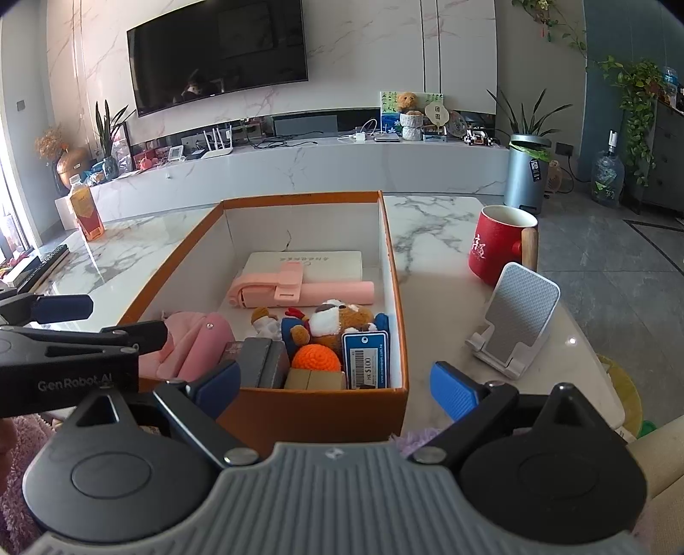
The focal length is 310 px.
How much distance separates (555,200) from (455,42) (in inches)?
48.22

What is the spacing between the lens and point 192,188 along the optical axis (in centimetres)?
188.4

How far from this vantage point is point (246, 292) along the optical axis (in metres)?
0.394

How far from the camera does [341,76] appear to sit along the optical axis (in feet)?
5.414

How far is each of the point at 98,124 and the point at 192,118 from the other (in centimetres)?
80.7

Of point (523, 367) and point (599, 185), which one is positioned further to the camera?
point (599, 185)

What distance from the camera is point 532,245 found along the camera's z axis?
0.339 metres

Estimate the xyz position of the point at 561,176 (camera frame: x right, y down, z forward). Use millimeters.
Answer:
(1668, -814, 1821)

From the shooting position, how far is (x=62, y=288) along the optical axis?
0.530 metres

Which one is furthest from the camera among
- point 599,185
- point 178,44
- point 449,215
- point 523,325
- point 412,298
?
point 599,185

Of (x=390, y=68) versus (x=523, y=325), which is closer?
(x=523, y=325)

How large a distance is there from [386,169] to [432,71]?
0.729 meters

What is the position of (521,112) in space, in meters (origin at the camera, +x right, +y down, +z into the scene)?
(1.207, -1.133, 1.593)

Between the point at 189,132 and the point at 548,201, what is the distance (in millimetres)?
2491

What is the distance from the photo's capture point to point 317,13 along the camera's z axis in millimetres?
1394

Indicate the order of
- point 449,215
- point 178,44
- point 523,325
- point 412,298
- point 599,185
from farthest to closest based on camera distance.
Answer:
point 599,185 → point 178,44 → point 449,215 → point 412,298 → point 523,325

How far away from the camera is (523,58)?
1.411m

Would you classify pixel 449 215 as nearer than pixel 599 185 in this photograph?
Yes

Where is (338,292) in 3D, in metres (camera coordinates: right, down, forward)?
(0.005, 0.006, 0.377)

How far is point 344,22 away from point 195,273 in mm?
1906

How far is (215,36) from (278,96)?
0.612 metres

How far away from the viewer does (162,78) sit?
5.124 feet

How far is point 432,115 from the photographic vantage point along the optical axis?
5.547 ft
